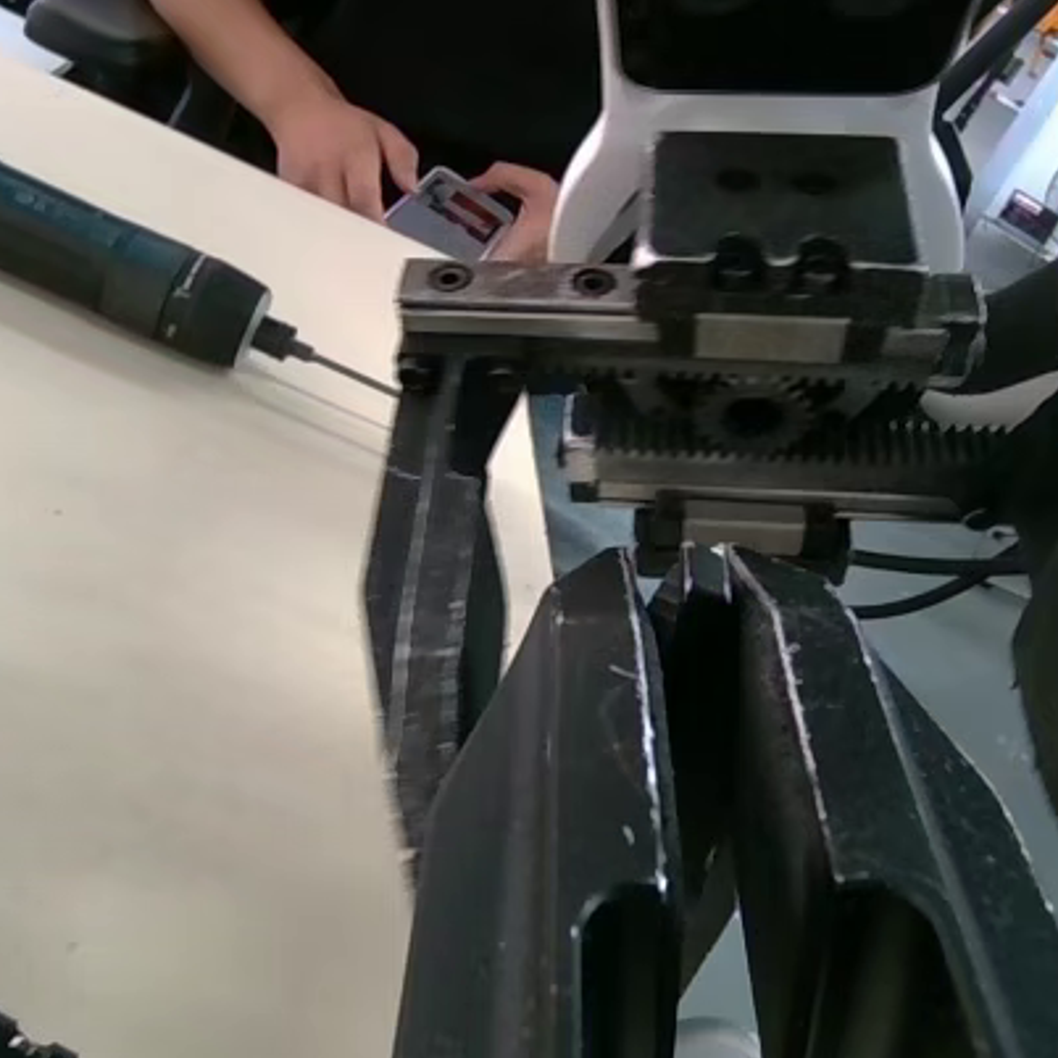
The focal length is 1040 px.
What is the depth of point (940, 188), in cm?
12.7
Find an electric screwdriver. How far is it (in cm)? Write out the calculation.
Location: (11, 217)
Edge pixels: (71, 298), (109, 214)
Size in the image = √((109 - 71)² + (298 - 214)²) = 92 px
True size ≈ 3.6 cm
Distance = focal length · true size / size in the image = 1040 · 3.6 / 92 = 40.7 cm
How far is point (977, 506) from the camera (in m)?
0.138
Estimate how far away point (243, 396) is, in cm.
40.6
